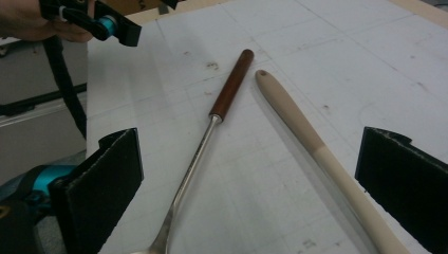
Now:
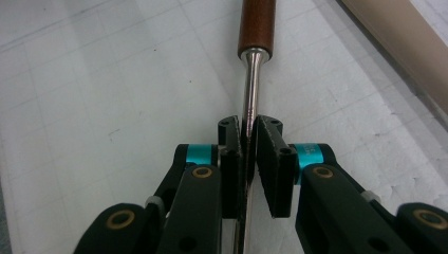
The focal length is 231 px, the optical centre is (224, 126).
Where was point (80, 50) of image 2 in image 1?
[137, 116]
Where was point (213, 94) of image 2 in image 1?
[200, 139]
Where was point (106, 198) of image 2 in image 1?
hidden
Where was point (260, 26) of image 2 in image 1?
[223, 108]
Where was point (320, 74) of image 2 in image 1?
[254, 132]
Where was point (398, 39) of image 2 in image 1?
[288, 117]
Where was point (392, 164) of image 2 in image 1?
[285, 174]
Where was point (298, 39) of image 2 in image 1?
[245, 116]
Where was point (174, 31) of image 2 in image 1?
[185, 110]
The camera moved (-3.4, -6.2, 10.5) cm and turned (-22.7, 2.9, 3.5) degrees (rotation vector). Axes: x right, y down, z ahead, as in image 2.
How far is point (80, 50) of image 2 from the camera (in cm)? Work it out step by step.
In image 1: (137, 116)
Lens distortion: small
Corrected for the turn = (137, 116) rotated by (22.7, -2.9, -3.5) degrees = (110, 23)
Disparity in x = 110 - 80 = 30 px
Pixels from centre = 110 - 224 = -114 px
Depth = (focal length * move right - pixels from centre * move ahead) / disparity = (231 * (-3.4) - (-114) * 10.5) / 30 = (-785.4 - (-1197)) / 30 = 411.6 / 30 = 13.7 cm
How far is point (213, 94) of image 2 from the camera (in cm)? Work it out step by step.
In image 1: (200, 139)
Lens distortion: small
Corrected for the turn = (200, 139) rotated by (22.7, -2.9, -3.5) degrees = (184, 46)
Disparity in y = 46 - 94 = -48 px
Pixels from centre = 46 - 126 = -80 px
Depth = (focal length * move down - pixels from centre * move ahead) / disparity = (231 * (-6.2) - (-80) * 10.5) / (-48) = (-1432.2 - (-840)) / (-48) = -592.2 / (-48) = 12.3 cm
